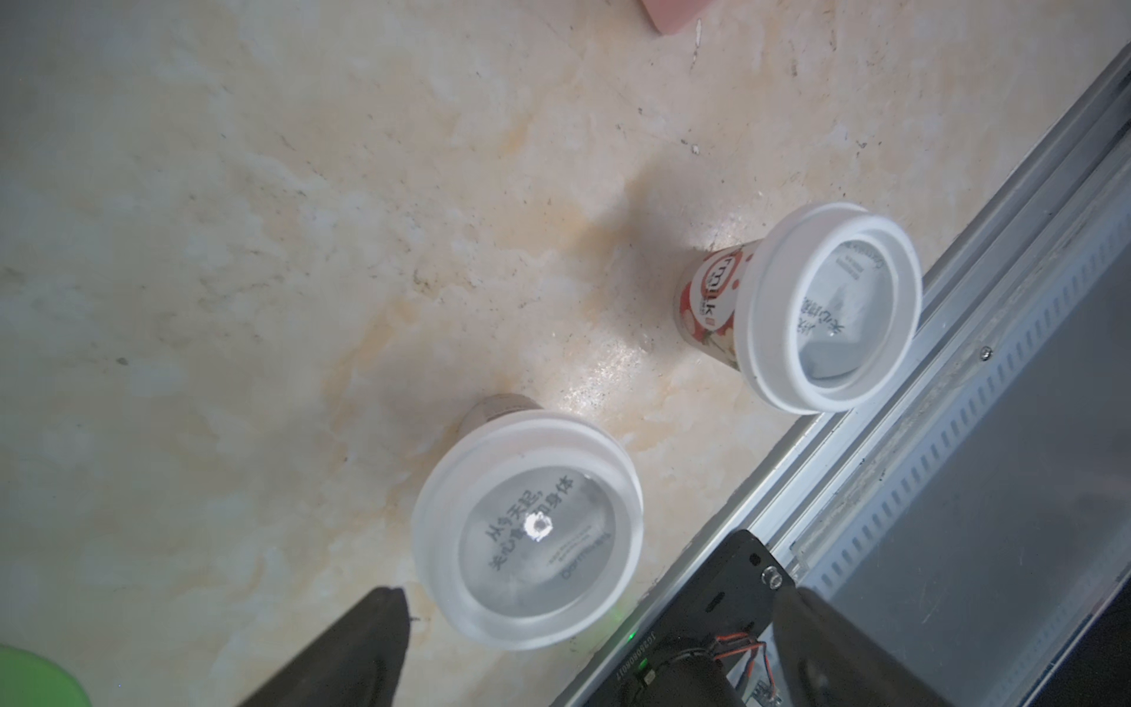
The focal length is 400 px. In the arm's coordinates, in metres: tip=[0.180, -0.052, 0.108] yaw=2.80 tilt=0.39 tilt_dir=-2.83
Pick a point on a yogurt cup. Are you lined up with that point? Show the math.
Yogurt cup: at (528, 528)
Going straight down, the gripper lands at: (548, 524)
Error right in the picture ≈ -0.006 m
Error up in the picture ≈ 0.000 m
Picture right, in the arm's axes = (cos(yaw), sin(yaw)) = (cos(2.80), sin(2.80)) = (-0.942, 0.335)
Picture up, in the arm's axes = (-sin(yaw), cos(yaw)) = (-0.335, -0.942)
Move = error right × picture right + error up × picture up = -0.006 × (-0.942, 0.335) + 0.000 × (-0.335, -0.942) = (0.006, -0.002) m
Goal = tip + move = (0.180, -0.052) + (0.006, -0.002) = (0.186, -0.054) m
Length of the move = √(0.006² + (-0.002)²) = 0.006 m
Lined up (within 0.02 m)? 0.006 < 0.02, so yes
